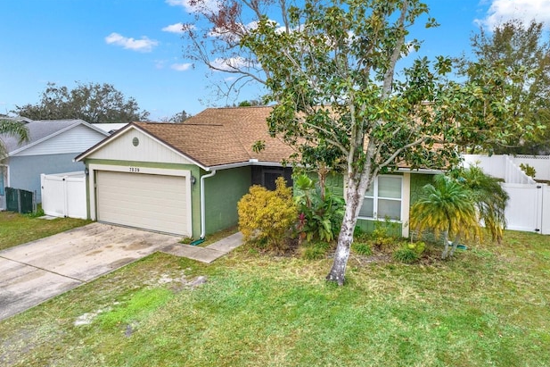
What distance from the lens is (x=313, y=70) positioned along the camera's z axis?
8.40 metres

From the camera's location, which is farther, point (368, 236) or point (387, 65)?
point (368, 236)

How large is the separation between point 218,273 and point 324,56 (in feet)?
19.1

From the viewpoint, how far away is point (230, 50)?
60.9ft

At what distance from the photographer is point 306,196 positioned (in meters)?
10.7

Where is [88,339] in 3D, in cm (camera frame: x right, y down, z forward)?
(-313, 262, 586)

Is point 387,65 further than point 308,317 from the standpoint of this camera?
Yes

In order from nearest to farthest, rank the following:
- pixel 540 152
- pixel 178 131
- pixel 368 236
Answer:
pixel 368 236, pixel 178 131, pixel 540 152

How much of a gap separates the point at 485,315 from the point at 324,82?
5789 mm

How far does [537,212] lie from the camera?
1190 cm

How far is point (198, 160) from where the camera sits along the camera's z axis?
37.5 feet

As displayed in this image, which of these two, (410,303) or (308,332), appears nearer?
(308,332)

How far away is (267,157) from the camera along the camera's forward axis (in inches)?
526

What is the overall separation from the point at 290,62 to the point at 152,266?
628cm

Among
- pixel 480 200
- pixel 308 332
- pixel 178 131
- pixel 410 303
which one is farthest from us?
pixel 178 131

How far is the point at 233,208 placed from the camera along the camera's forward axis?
529 inches

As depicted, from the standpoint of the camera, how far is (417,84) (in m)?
8.01

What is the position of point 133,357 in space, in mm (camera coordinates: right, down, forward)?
(-2160, 2648, 5317)

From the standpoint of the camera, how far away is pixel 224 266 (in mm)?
9195

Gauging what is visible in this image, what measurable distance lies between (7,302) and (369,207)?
9952 millimetres

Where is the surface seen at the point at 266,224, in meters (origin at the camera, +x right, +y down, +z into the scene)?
(-0.25, 1.15, 9.84)

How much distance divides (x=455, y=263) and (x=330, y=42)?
253 inches

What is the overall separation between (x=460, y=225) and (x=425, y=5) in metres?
5.08
